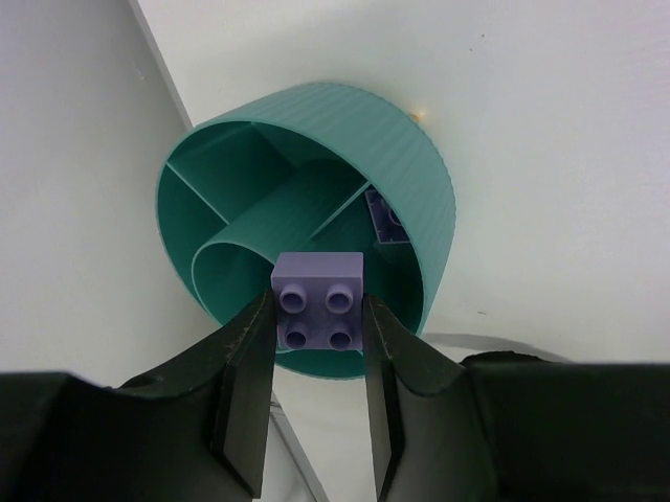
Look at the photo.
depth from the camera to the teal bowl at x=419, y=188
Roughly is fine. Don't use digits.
Seventeen centimetres.
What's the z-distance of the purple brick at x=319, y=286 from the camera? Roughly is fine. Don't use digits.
Fourteen centimetres.
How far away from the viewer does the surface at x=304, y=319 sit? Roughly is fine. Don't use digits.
Fifteen centimetres.
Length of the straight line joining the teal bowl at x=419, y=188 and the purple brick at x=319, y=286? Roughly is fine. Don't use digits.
Six centimetres.
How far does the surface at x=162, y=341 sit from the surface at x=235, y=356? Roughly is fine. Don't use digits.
Thirty-three centimetres.
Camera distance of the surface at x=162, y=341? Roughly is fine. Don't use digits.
Thirty-eight centimetres.
